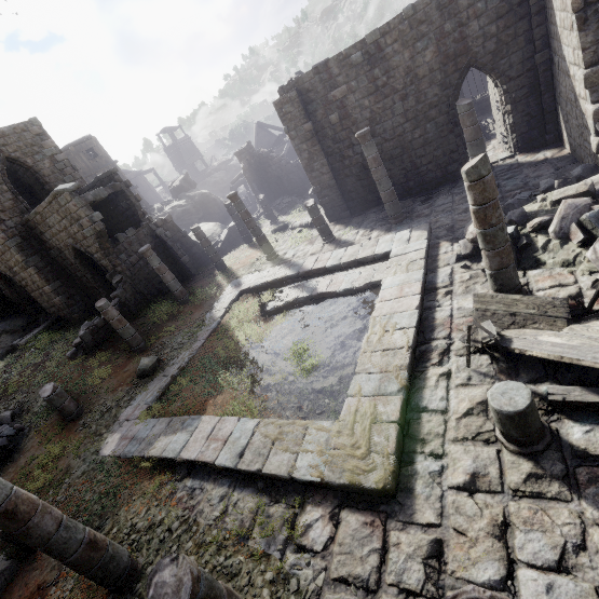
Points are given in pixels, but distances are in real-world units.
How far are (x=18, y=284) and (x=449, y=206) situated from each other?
2386 cm

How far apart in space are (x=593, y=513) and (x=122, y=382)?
1396 cm

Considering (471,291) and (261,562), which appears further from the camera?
(471,291)

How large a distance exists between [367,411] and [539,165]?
463 inches

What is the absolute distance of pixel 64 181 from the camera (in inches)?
816

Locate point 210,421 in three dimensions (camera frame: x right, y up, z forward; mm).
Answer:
(-2288, -3145, 8990)

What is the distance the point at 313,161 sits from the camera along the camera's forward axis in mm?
17021

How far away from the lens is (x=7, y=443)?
479 inches

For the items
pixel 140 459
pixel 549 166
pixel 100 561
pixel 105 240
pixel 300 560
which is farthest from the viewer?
pixel 105 240

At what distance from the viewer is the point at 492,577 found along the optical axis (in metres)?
4.35

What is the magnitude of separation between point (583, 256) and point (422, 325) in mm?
3721

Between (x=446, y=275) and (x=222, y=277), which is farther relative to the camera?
(x=222, y=277)

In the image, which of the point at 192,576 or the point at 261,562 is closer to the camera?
the point at 192,576

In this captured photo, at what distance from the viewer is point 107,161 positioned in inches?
1344

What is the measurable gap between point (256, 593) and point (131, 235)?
17.5 m

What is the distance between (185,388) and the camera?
1193 centimetres

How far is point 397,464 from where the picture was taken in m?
5.82

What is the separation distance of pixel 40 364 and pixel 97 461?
8754 millimetres

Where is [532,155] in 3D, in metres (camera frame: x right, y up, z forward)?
(9.14, 5.64, 13.44)

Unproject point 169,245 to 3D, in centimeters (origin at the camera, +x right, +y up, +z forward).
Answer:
(-748, 314, 1992)

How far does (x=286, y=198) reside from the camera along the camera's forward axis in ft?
92.2

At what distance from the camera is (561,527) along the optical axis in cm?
441

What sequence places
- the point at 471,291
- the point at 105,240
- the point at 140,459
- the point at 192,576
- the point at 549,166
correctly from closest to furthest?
the point at 192,576 → the point at 471,291 → the point at 140,459 → the point at 549,166 → the point at 105,240
